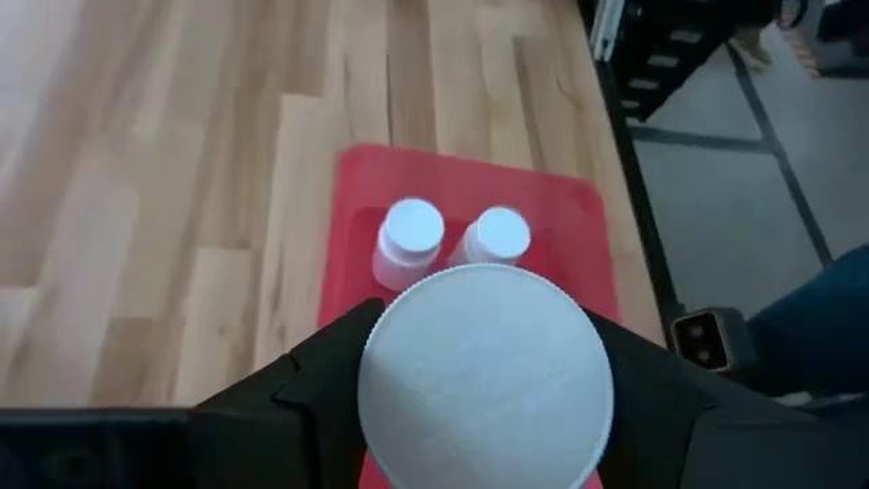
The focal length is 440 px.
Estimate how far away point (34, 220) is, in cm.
28.8
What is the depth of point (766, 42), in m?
2.250
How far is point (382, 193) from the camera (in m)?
0.320
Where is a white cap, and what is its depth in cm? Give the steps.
Position in the image: (486, 378)
Edge pixels: (359, 376), (610, 376)
Size in the image = 610 - 359 = 251 px
True size ~ 4.6 cm
Distance = focal length * true size / size in the image = 440 * 4.6 / 251 = 8.1 cm
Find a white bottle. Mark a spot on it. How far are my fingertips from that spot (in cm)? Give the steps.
Where the fingertips would meet: at (478, 325), depth ~ 11.0 cm
White bottle: at (412, 228), depth ~ 26.9 cm
Forward = object depth - fingertip depth = 26.9 - 11.0 = 15.9 cm
Right of the fingertips ~ -2.6 cm
Down from the fingertips ~ -3.1 cm
Straight-line distance = sqrt(forward**2 + right**2 + down**2) = sqrt(15.9**2 + (-2.6)**2 + (-3.1)**2) = 16.4 cm
